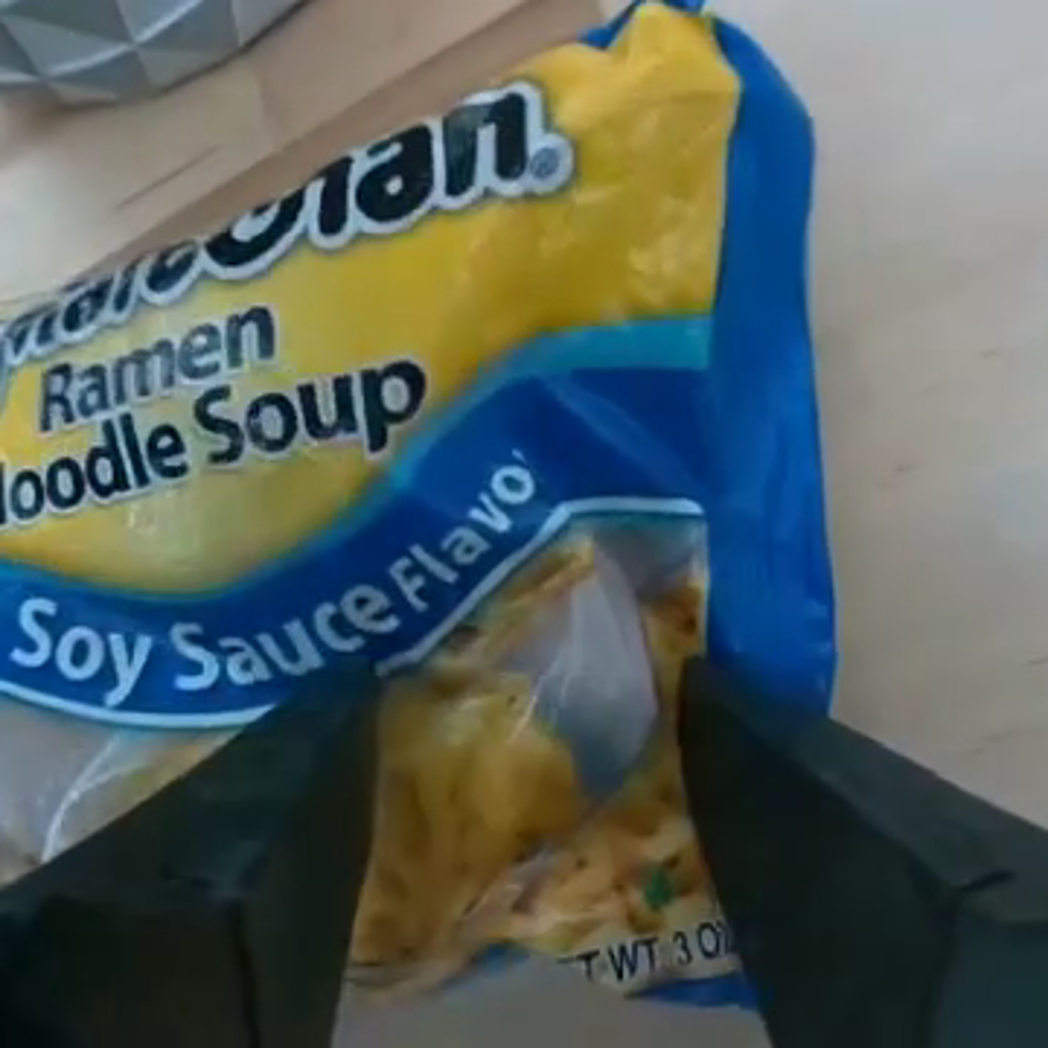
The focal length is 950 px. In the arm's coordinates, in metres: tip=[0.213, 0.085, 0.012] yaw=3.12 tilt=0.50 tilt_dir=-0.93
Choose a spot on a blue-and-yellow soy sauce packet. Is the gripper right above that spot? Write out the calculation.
Blue-and-yellow soy sauce packet: pixel (382, 554)
Spot straight below the gripper: (531, 697)
Error right in the picture: about -0.011 m
Error up in the picture: about 0.017 m
Picture right, in the arm's axes = (cos(yaw), sin(yaw)) = (cos(3.12), sin(3.12)) = (-1.000, 0.022)
Picture up, in the arm's axes = (-sin(yaw), cos(yaw)) = (-0.022, -1.000)
Move = error right * picture right + error up * picture up = -0.011 * (-1.000, 0.022) + 0.017 * (-0.022, -1.000) = (0.011, -0.017) m
Target = tip + move = (0.213, 0.085) + (0.011, -0.017) = (0.224, 0.068) m
Distance to move = sqrt(0.011^2 + (-0.017)^2) = 0.02025 m
Lined up (within 0.02 m)? 0.02025 >= 0.02, so no
